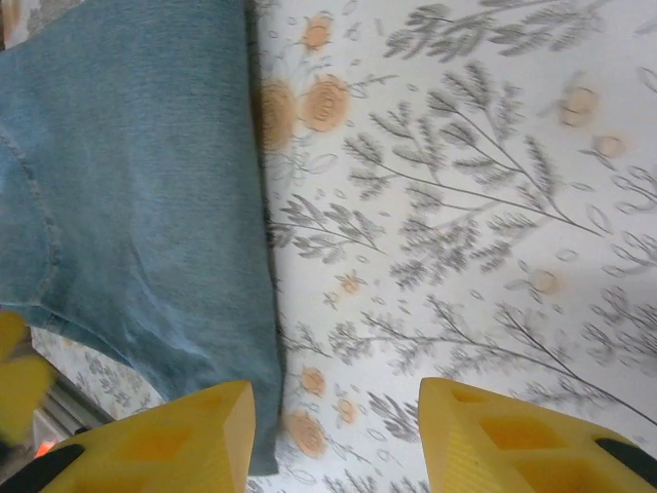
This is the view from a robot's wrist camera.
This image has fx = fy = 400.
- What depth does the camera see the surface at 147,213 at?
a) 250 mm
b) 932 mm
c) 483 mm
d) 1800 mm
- a
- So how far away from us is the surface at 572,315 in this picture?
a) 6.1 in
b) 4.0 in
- a
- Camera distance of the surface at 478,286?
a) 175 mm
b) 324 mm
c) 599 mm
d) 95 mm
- a
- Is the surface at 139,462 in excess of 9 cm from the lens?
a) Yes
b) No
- b
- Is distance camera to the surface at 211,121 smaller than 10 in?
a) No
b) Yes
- b
